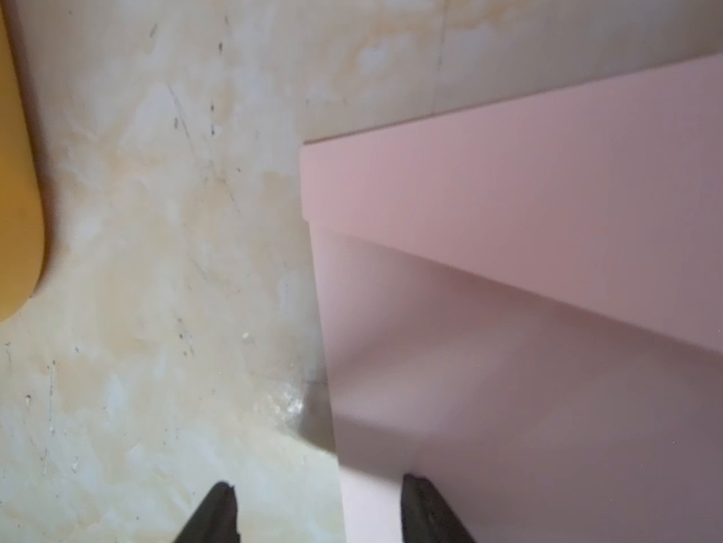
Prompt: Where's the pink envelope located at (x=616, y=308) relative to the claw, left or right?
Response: To bring the tool in line with the pink envelope located at (x=616, y=308), nudge it right.

